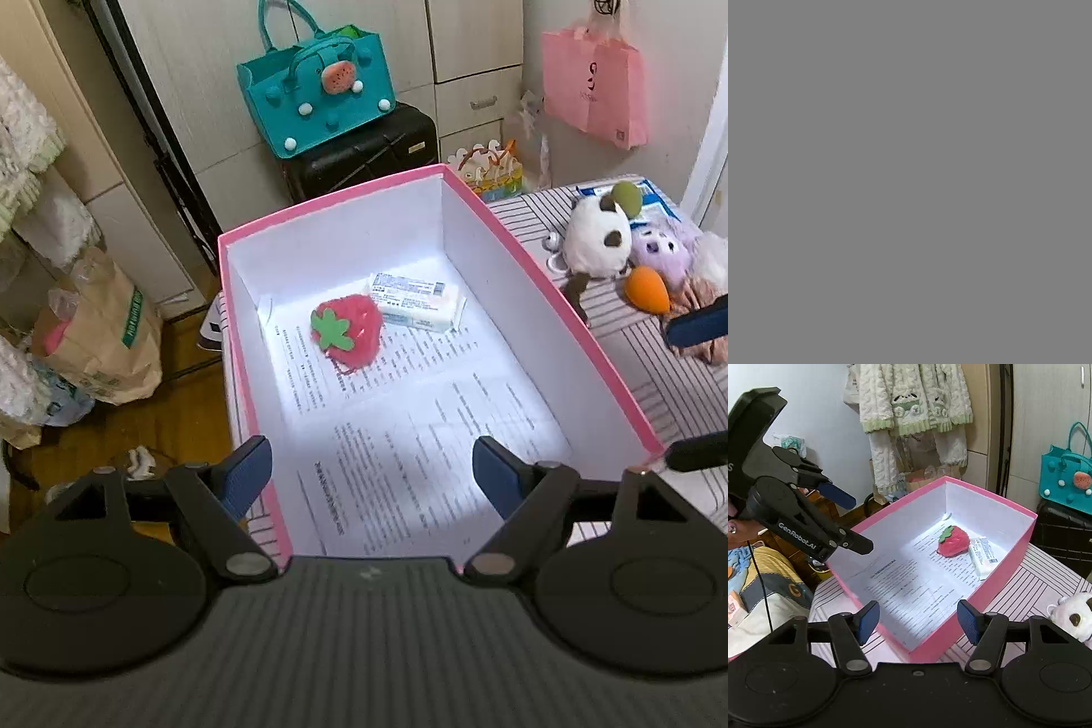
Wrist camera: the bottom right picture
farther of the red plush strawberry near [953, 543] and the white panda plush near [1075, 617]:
the red plush strawberry
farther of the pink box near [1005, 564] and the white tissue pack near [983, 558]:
the white tissue pack
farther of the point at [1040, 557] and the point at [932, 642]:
the point at [1040, 557]
